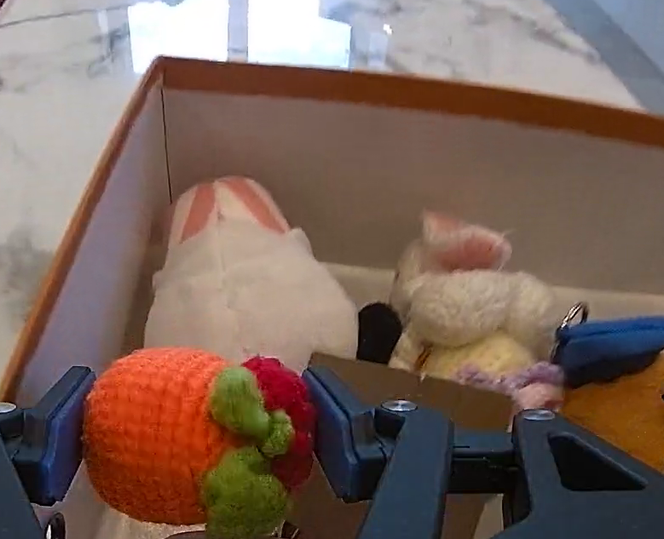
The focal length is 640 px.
Prompt: Say the depth of the blue-capped orange plush located at (x=621, y=391).
Response: In this image, the depth of the blue-capped orange plush located at (x=621, y=391) is roughly 17.2 centimetres.

Prompt: What's the distance from my viewpoint to the cream plush located at (x=468, y=297)?
Response: From where the picture was taken, the cream plush located at (x=468, y=297) is about 19.7 centimetres away.

Prompt: Could you work out the distance between the orange knitted carrot toy located at (x=161, y=442) and the long white marble table located at (x=289, y=16)?
Response: The segment joining the orange knitted carrot toy located at (x=161, y=442) and the long white marble table located at (x=289, y=16) has a length of 45.0 centimetres.

Prompt: Find the distance between the open orange-rimmed cardboard box located at (x=459, y=101) and the camera.
Response: Looking through the camera, the open orange-rimmed cardboard box located at (x=459, y=101) is about 22.7 centimetres away.

Prompt: What is the depth value of the long white marble table located at (x=289, y=16)?
Response: From the viewpoint of this photo, the long white marble table located at (x=289, y=16) is 48.6 centimetres away.

